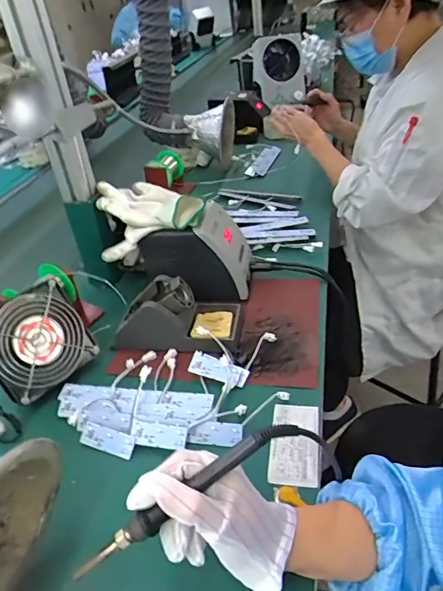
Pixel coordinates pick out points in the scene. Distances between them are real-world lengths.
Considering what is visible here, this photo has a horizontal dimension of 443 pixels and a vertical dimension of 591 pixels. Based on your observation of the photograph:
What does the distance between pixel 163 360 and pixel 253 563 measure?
30.7 cm

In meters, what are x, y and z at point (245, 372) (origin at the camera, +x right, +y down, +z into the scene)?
(0.030, 0.097, 0.557)

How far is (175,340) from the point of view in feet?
1.970

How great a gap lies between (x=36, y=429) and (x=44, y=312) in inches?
5.57

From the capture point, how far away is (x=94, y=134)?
1.317 m

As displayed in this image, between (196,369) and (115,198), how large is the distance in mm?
288

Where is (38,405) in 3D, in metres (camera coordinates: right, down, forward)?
(-0.227, 0.136, 0.552)

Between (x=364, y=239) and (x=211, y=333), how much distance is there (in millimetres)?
532

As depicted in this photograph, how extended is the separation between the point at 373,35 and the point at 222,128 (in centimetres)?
37.8

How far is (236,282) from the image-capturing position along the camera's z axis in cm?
67.0

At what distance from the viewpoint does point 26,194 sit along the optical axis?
1139 millimetres

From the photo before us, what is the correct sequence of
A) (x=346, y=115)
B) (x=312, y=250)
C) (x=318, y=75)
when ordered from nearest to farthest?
(x=312, y=250), (x=346, y=115), (x=318, y=75)

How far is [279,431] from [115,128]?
4.023 feet

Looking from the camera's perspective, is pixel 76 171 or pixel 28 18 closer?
pixel 28 18

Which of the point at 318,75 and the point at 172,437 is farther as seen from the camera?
the point at 318,75

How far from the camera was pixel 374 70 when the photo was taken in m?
0.966

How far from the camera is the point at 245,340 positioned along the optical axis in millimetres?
622

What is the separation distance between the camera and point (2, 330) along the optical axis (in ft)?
1.736

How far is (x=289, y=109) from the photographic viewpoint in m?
0.995

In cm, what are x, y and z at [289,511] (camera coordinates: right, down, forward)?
(5.6, 17.7, 36.4)

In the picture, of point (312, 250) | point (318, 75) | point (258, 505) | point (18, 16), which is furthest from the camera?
point (318, 75)

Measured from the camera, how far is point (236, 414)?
50.2cm

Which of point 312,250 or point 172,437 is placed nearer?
point 172,437
